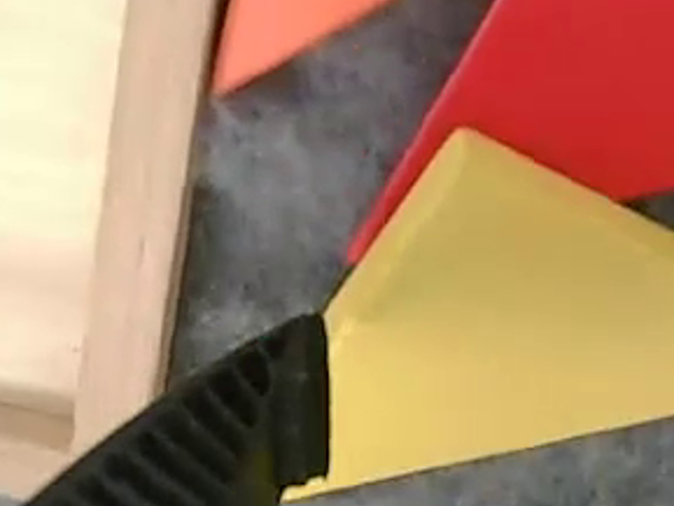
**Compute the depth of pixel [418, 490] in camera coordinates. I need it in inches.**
6

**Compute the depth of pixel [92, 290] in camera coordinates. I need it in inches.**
6

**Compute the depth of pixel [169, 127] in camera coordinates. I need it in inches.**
5

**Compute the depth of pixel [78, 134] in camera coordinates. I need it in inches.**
6

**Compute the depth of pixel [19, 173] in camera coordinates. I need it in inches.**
6

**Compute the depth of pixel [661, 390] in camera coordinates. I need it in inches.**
6

